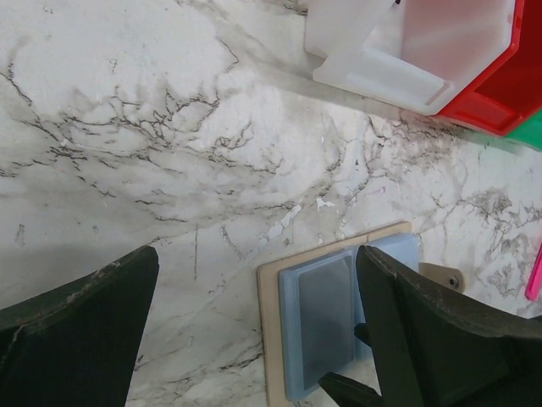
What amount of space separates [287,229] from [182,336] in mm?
92

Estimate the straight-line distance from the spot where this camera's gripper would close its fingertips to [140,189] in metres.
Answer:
0.076

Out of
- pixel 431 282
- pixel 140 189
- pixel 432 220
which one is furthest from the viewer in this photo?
pixel 432 220

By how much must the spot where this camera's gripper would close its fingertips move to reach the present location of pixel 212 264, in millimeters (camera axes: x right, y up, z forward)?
(-29, -15, 64)

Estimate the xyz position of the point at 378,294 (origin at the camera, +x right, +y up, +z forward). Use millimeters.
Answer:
(35, -30, 119)

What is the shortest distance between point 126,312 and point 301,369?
6.54 inches

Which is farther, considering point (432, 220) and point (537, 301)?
point (537, 301)

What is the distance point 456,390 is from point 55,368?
0.272ft

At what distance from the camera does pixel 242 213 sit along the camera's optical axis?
22.2 centimetres

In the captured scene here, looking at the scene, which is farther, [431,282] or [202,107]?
[202,107]

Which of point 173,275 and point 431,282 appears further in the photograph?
point 173,275

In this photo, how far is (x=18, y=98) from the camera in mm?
153

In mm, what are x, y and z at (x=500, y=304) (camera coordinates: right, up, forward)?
(293, -129, 457)

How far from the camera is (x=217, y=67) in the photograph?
20.4 cm

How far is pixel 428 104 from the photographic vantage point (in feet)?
0.872

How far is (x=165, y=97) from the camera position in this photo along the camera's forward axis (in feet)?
0.619

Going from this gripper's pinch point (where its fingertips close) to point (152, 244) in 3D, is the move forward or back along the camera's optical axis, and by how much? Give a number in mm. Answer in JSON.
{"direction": "forward", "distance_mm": 43}

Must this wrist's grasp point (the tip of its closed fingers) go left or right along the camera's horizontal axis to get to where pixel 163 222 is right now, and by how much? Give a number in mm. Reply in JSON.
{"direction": "left", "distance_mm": 52}

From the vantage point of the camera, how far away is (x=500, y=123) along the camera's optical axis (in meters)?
0.326

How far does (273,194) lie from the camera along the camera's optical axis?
234mm

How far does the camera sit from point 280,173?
23.6cm

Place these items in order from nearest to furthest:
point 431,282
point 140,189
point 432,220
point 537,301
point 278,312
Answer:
point 431,282, point 140,189, point 278,312, point 432,220, point 537,301

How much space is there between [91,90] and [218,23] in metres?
0.078

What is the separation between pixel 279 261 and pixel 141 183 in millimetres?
101

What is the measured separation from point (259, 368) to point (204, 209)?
11.5 cm

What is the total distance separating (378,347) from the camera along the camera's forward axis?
0.121m

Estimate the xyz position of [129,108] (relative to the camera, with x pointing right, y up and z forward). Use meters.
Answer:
(-0.069, 0.046, 0.179)
